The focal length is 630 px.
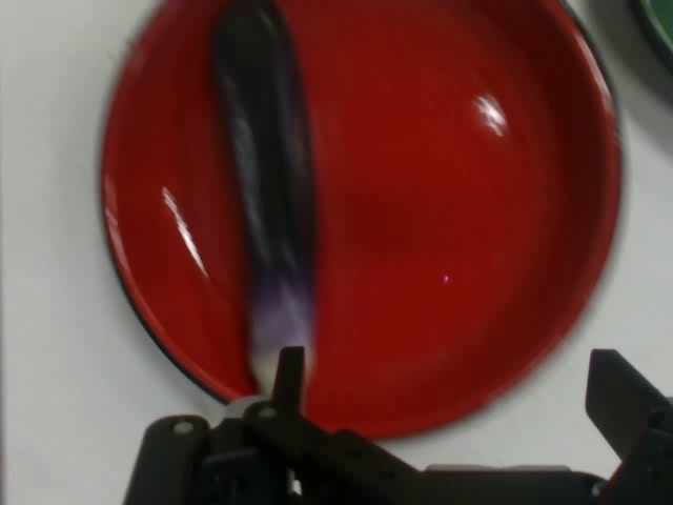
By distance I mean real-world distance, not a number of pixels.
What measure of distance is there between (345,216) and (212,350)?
0.304 feet

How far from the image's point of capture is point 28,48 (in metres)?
0.343

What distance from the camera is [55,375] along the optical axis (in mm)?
331

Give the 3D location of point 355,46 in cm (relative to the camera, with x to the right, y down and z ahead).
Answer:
(0.9, -10.2, 31.9)

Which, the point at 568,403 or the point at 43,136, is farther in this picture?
the point at 43,136

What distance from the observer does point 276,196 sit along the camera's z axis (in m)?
0.307

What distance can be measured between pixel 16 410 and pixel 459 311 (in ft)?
0.763

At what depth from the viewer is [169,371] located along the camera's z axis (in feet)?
1.059

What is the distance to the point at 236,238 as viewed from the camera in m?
0.320

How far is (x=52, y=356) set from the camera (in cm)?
33.1

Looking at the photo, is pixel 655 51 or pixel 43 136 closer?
pixel 655 51

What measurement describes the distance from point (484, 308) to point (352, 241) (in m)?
0.071

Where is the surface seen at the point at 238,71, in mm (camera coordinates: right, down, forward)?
(-47, -86, 302)

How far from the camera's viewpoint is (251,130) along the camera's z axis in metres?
0.304

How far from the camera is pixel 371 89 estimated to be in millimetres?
317

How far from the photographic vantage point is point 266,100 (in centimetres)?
30.1

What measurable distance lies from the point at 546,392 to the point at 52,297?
25.1 cm

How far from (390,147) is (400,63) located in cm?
4.2

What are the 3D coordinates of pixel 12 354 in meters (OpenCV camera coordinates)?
(-0.169, 0.053, 0.334)

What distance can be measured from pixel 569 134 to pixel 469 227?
6.3 cm
